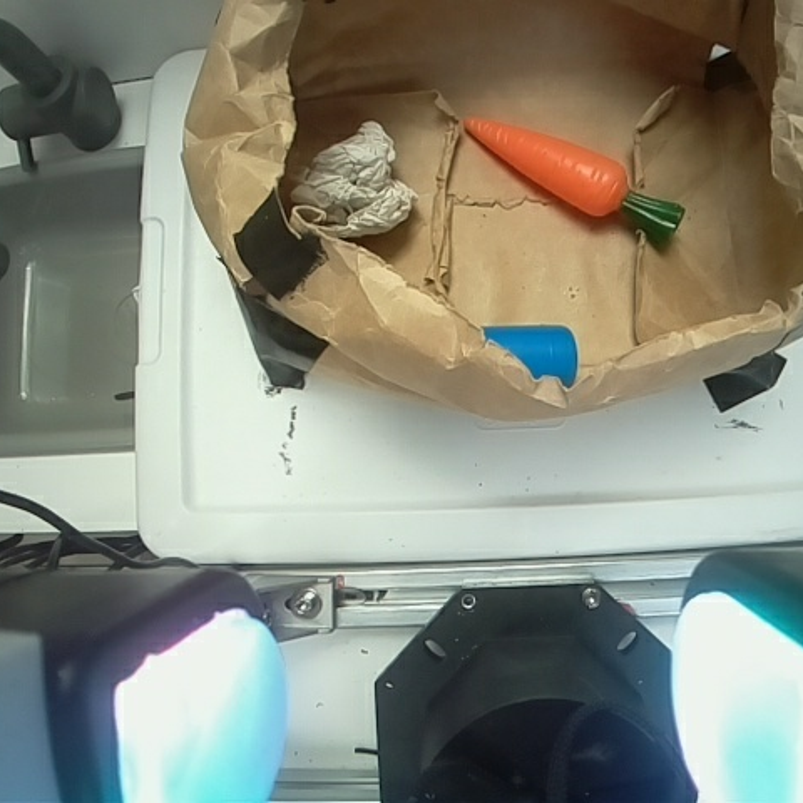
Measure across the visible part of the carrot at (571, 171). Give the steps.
True size ≈ 12.4 cm
Endpoints: (468, 120), (676, 224)
Size in pixels = √((676 − 468)² + (224 − 120)²) = 233 px
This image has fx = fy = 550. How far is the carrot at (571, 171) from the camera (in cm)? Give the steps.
Depth = focal length × true size ÷ size in pixels = 550 × 12.4 ÷ 233 = 29.3 cm
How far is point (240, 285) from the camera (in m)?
0.191
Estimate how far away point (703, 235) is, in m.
0.290
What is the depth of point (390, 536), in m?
0.281
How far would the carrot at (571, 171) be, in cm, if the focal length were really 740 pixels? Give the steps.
Depth = focal length × true size ÷ size in pixels = 740 × 12.4 ÷ 233 = 39.4 cm
